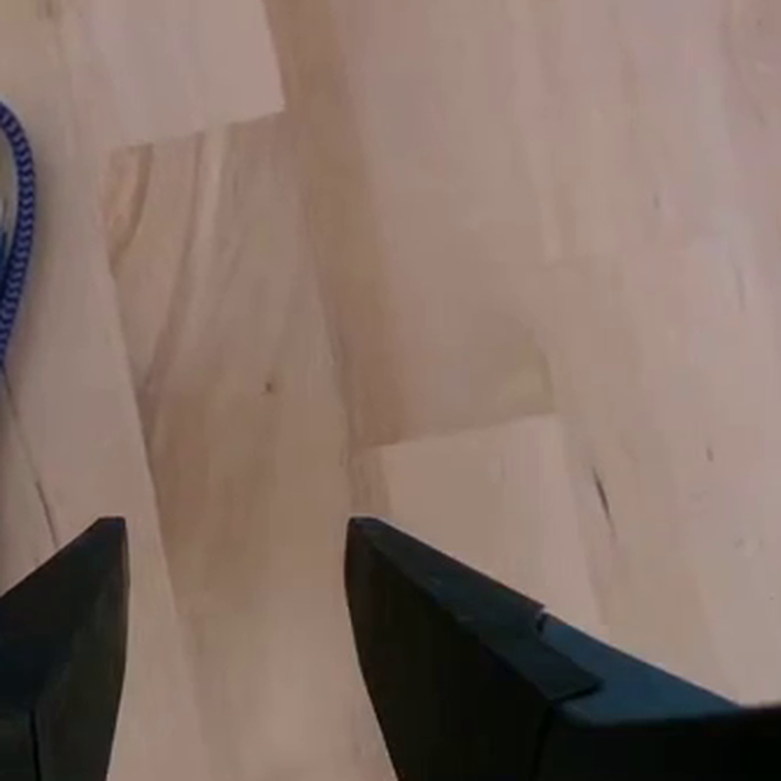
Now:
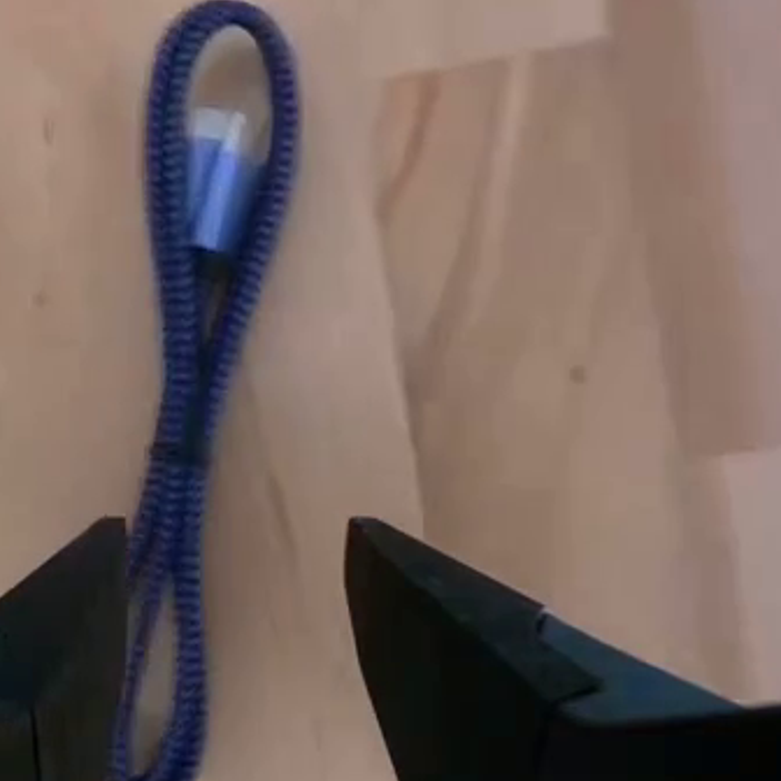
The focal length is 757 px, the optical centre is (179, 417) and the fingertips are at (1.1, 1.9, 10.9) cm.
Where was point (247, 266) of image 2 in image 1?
[0, 314]
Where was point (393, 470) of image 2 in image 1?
[132, 469]
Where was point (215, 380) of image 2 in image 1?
out of view
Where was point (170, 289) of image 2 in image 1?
out of view
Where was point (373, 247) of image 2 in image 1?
[108, 292]
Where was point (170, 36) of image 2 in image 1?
out of view
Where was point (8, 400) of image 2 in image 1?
out of view
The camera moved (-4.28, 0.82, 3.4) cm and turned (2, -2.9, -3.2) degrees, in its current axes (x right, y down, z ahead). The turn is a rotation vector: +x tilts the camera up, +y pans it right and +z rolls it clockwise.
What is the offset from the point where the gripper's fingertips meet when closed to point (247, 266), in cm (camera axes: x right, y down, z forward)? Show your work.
Match in image 1: (0, 314)
Lens distortion: small
Without the rotation = (0, 314) rotated by (-2, 2.9, 3.2) degrees = (46, 333)
Parallax in x = 46 - 247 = -201 px
Pixels from centre = 46 - 179 = -133 px
Depth = (focal length × move right - pixels from centre × move ahead) / parallax = (757 × (-4.28) - (-133) × 3.4) / (-201) = (-3239.96 - (-452.2)) / (-201) = -2787.76 / (-201) = 13.9 cm
Right of the camera = (x - centre x) × depth / focal length = (247 - 179) × 13.9 / 757 = 1.2 cm
Down from the camera = (y - centre y) × depth / focal length = (266 - 417) × 13.9 / 757 = -2.8 cm
From the fingertips = (right, down, depth) - fingertips = (1.2, -2.8, 13.9) - (1.1, 1.9, 10.9) = (0.1, -4.7, 3.0) cm
Between the fingers? no
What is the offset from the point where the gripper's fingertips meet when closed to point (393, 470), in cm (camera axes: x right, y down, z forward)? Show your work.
Match in image 1: (132, 469)
Lens distortion: small
Without the rotation = (132, 469) rotated by (-2, 2.9, 3.2) degrees = (167, 494)
Parallax in x = 167 - 393 = -226 px
Pixels from centre = 167 - 179 = -12 px
Depth = (focal length × move right - pixels from centre × move ahead) / parallax = (757 × (-4.28) - (-12) × 3.4) / (-226) = (-3239.96 - (-40.8)) / (-226) = -3199.16 / (-226) = 14.2 cm
Right of the camera = (x - centre x) × depth / focal length = (393 - 179) × 14.2 / 757 = 4.0 cm
Down from the camera = (y - centre y) × depth / focal length = (470 - 417) × 14.2 / 757 = 1.0 cm
From the fingertips = (right, down, depth) - fingertips = (4.0, 1.0, 14.2) - (1.1, 1.9, 10.9) = (2.9, -0.9, 3.3) cm
Between the fingers? no
